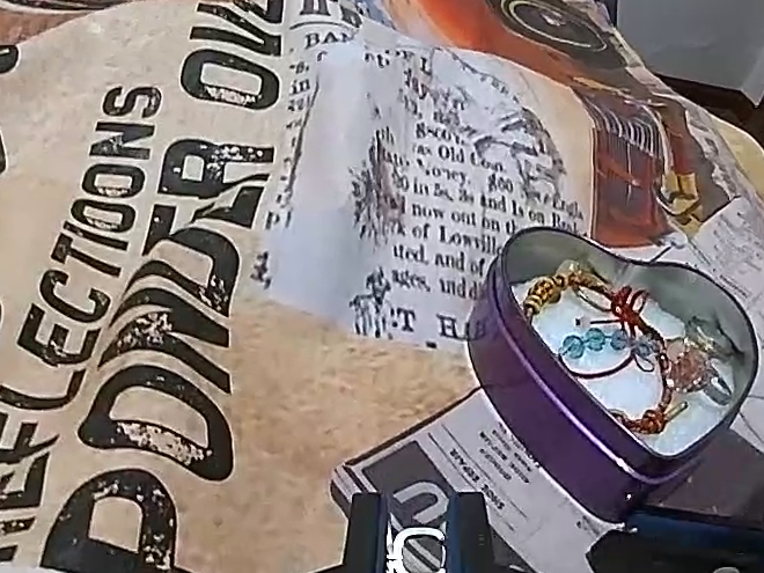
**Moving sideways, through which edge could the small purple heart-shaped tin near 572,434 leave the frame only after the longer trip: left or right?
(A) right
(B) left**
B

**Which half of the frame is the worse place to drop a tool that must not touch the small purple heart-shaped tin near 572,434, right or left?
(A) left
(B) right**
B

